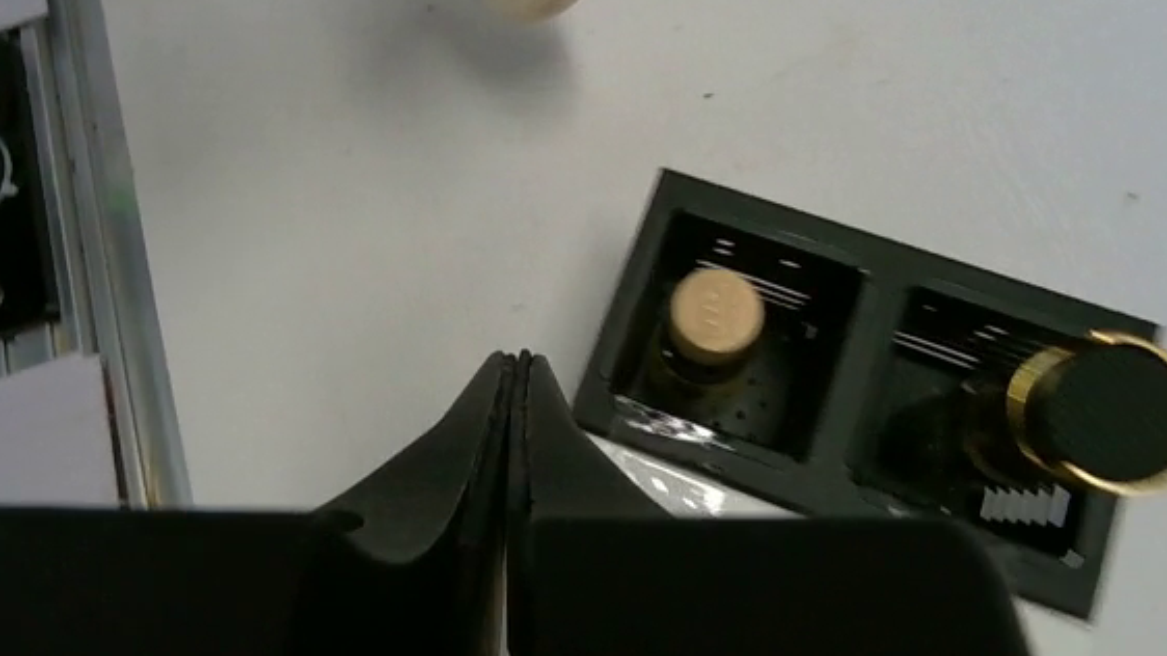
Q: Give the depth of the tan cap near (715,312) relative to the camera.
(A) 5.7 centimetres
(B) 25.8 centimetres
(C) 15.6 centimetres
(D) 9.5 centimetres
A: B
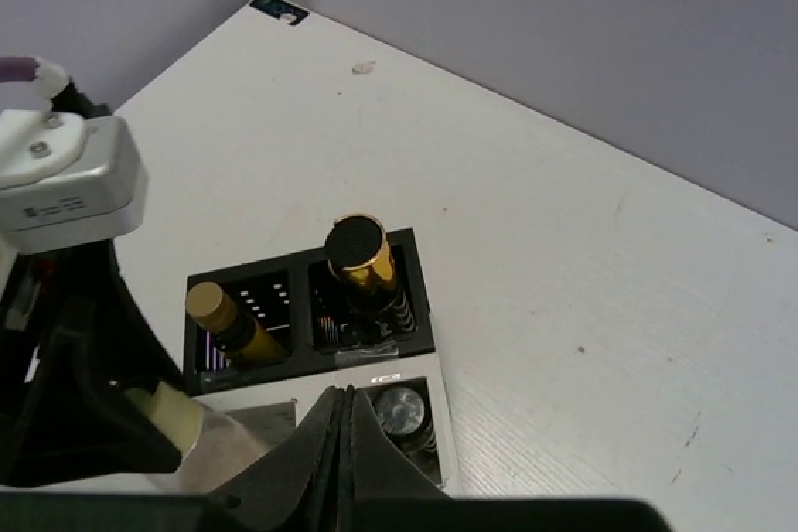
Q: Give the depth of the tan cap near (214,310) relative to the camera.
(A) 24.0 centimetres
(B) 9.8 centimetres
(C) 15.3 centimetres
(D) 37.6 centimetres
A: D
